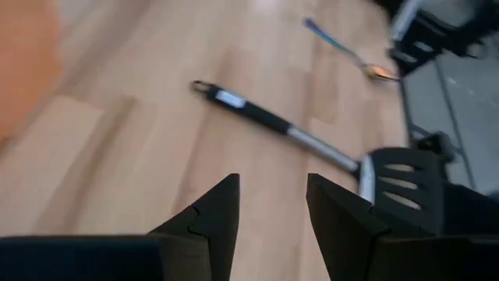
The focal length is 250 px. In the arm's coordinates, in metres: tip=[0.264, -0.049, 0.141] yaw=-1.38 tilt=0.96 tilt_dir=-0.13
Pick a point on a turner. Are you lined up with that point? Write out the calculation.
Turner: pixel (265, 118)
Where the gripper would land if lowered straight down: (195, 242)
Offset right in the picture ≈ 0.063 m
Offset up in the picture ≈ 0.142 m
Picture right, in the arm's axes = (cos(yaw), sin(yaw)) = (cos(-1.38), sin(-1.38)) = (0.190, -0.982)
Picture up, in the arm's axes = (-sin(yaw), cos(yaw)) = (0.982, 0.190)
Move = offset right · picture right + offset up · picture up = 0.063 · (0.190, -0.982) + 0.142 · (0.982, 0.190) = (0.151, -0.035) m
Target = tip + move = (0.264, -0.049) + (0.151, -0.035) = (0.415, -0.084) m
Length of the move = √(0.151² + (-0.035)²) = 0.155 m
Lined up (within 0.02 m)? 0.155 ≥ 0.02, so no
